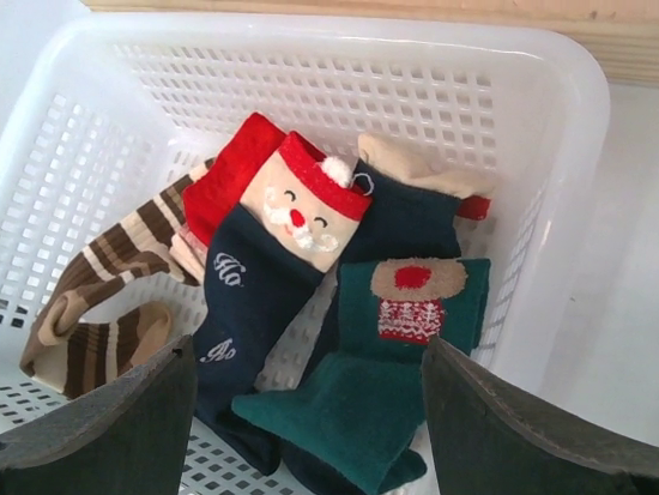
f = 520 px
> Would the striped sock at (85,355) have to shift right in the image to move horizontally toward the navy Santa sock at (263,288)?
yes
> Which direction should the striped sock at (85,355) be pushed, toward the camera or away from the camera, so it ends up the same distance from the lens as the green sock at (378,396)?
toward the camera
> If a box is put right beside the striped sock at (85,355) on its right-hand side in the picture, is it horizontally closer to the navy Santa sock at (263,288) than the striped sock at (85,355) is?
yes
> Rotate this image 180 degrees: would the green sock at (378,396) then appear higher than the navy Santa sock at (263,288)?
yes
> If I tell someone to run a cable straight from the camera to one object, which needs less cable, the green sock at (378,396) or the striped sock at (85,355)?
the green sock
